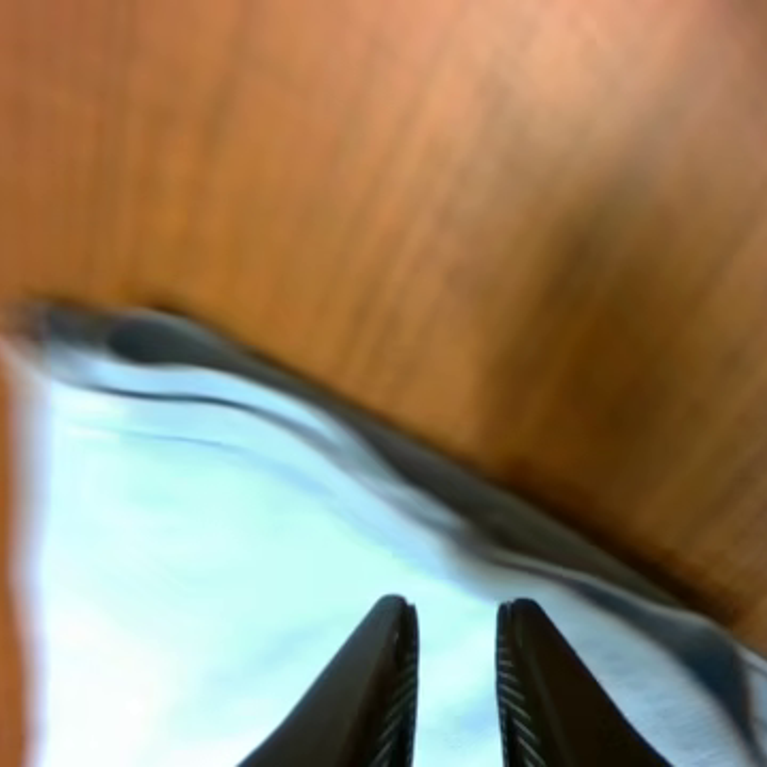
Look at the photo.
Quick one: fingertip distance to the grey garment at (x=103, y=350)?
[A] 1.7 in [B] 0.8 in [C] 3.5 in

[C]

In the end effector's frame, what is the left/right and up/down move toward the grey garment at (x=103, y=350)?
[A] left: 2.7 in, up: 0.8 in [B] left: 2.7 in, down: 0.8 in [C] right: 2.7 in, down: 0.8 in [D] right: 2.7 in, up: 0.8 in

[A]

